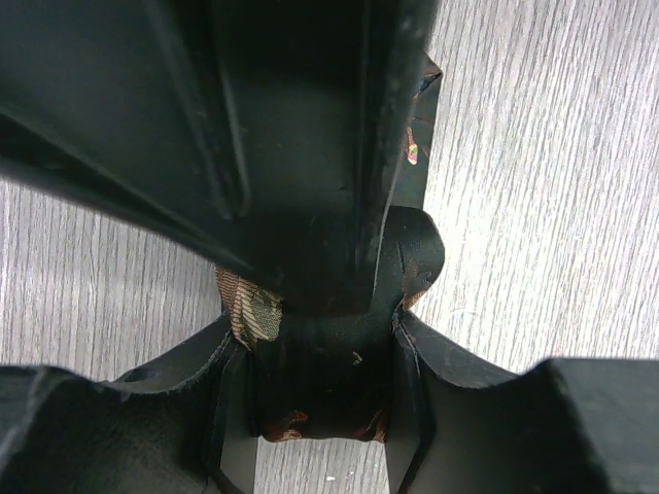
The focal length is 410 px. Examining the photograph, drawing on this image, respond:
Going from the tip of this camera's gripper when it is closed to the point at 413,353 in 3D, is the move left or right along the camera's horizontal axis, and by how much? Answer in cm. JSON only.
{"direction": "right", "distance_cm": 2.1}

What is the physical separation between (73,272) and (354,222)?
137 millimetres

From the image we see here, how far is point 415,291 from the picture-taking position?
0.119m

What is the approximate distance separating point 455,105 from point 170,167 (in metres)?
0.126

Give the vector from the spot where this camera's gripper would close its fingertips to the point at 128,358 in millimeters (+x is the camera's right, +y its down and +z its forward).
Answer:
(-79, 26, 14)

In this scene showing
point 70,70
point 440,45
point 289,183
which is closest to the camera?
point 70,70

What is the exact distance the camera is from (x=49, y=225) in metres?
0.158

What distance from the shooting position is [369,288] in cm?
9.7

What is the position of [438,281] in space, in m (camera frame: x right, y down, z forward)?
(0.043, 0.013, 0.161)

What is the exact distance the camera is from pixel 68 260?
0.524 ft

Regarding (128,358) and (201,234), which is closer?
(201,234)

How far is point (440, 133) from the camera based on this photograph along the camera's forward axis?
0.509ft

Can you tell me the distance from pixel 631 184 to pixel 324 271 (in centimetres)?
14.3

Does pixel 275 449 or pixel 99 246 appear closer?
pixel 275 449

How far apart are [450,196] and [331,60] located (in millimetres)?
116

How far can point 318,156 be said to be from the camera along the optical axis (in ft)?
0.213

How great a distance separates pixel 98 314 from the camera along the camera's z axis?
0.531ft

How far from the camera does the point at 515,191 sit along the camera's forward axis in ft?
0.517

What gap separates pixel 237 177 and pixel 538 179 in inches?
5.25

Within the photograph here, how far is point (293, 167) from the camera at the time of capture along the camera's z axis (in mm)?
66

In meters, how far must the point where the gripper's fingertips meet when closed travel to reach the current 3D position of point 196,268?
0.052

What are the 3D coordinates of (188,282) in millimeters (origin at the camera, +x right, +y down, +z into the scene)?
(-56, 13, 161)

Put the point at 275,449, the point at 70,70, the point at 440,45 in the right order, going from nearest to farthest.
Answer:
the point at 70,70, the point at 275,449, the point at 440,45

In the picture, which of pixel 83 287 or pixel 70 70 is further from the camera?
pixel 83 287

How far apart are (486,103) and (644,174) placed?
0.069m

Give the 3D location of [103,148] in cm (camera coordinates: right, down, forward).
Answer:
(-3.1, -1.4, 5.4)

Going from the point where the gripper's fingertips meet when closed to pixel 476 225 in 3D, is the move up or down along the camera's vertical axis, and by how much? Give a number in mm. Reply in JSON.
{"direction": "up", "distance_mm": 27}
